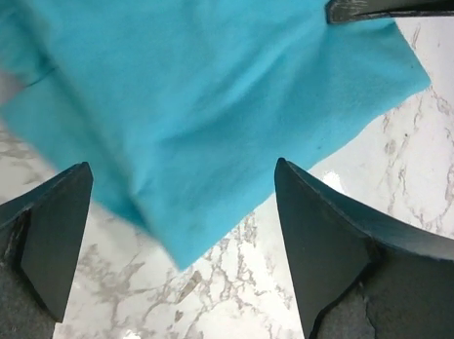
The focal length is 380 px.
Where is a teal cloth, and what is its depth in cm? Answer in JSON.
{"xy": [154, 16], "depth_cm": 18.0}
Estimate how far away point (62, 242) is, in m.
0.12
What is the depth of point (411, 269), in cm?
6.0
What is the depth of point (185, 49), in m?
0.19
